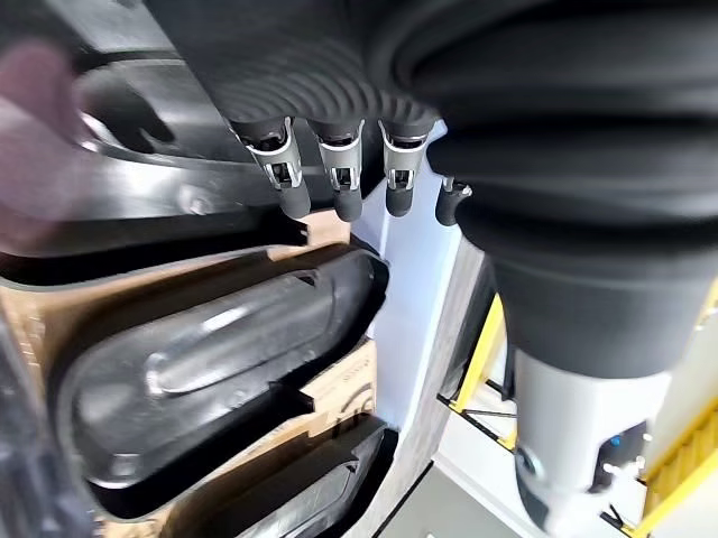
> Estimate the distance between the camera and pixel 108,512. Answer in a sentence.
Pixel 108,512 sits about 10.1 in away.
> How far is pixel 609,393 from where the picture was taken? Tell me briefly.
About 2.5 in from the camera.
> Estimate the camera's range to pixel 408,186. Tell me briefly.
Around 6.8 in.
